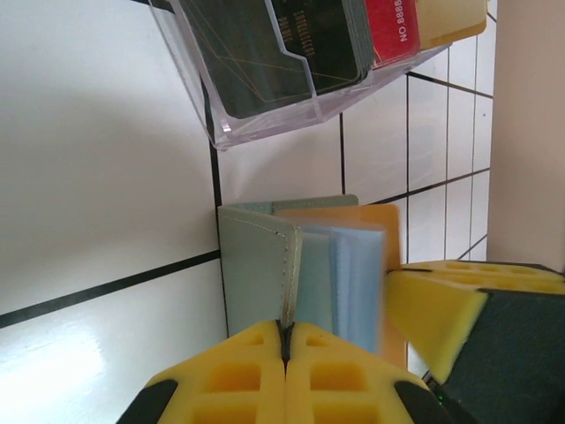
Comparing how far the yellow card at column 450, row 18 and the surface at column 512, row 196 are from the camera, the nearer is the yellow card at column 450, row 18.
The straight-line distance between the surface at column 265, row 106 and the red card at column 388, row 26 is 6.3 centimeters.
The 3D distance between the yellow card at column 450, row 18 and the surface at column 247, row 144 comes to 10.9 centimeters.
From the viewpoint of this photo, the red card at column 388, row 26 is 14.5 centimeters away.
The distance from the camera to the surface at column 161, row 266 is 13.6 centimeters.
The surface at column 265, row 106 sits 13.7 centimeters from the camera.
